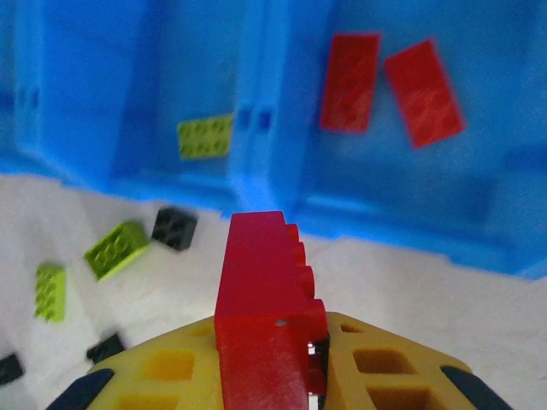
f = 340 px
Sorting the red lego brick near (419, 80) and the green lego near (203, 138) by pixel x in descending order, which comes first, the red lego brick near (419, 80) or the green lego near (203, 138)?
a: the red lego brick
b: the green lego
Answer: a
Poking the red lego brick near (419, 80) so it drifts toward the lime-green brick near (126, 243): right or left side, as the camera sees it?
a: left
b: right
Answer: b
